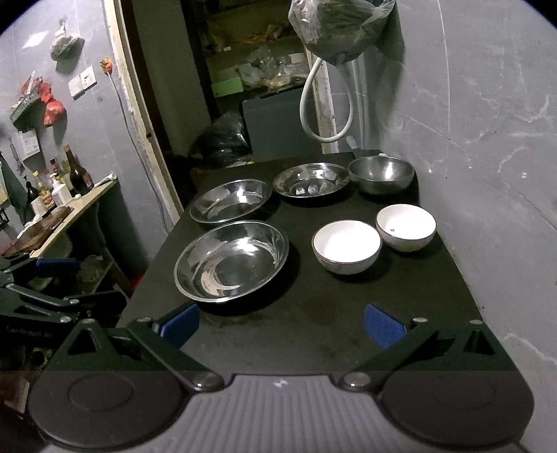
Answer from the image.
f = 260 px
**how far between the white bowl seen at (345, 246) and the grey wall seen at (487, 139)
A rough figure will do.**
22 centimetres

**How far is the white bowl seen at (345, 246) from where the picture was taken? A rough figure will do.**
33 centimetres

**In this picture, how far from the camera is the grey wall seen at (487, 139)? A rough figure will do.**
19 centimetres

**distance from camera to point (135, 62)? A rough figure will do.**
76 centimetres

